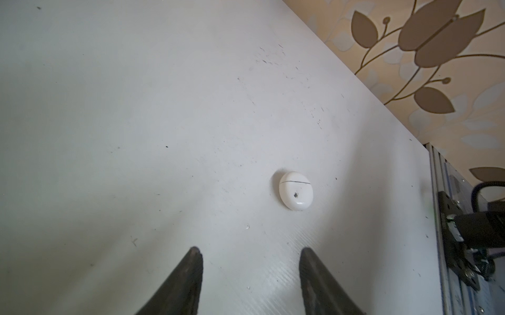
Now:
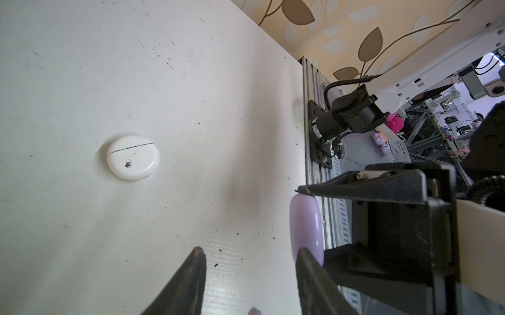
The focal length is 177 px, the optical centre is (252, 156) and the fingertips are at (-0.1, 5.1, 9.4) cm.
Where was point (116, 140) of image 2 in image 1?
[288, 172]
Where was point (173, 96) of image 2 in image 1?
[319, 150]
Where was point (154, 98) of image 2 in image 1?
[308, 148]
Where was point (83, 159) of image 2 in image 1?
[263, 178]
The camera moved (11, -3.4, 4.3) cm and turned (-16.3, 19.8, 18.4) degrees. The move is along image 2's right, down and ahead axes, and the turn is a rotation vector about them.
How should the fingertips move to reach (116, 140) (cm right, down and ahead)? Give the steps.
In image 1: (288, 172)
Lens distortion: small
With the camera's turn undone = (288, 172) rotated by (16.3, -19.8, -18.4) degrees = (222, 119)
Shift in x = 222 - 116 = 106 px
Pixels from centre = 222 - 252 = -30 px
Depth = (focal length * move right - pixels from centre * move ahead) / shift = (177 * 11 - (-30) * 4.3) / 106 = (1947 - (-129)) / 106 = 2076 / 106 = 19.6 cm
Right of the camera: about -15.2 cm
Down from the camera: about -1.7 cm
From the fingertips = (right, down, depth) - fingertips = (-15.2, -1.7, 19.6) - (-0.1, 5.1, 9.4) = (-15.1, -6.8, 10.2) cm
Between the fingers? no
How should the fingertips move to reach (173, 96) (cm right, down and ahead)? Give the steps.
In image 1: (319, 150)
Lens distortion: small
With the camera's turn undone = (319, 150) rotated by (16.3, -19.8, -18.4) degrees = (244, 89)
Shift in x = 244 - 173 = 71 px
Pixels from centre = 244 - 252 = -8 px
Depth = (focal length * move right - pixels from centre * move ahead) / shift = (177 * 11 - (-8) * 4.3) / 71 = (1947 - (-34.4)) / 71 = 1981.4 / 71 = 27.9 cm
Right of the camera: about -12.5 cm
Down from the camera: about -8.9 cm
From the fingertips = (right, down, depth) - fingertips = (-12.5, -8.9, 27.9) - (-0.1, 5.1, 9.4) = (-12.4, -14.0, 18.5) cm
Between the fingers? no
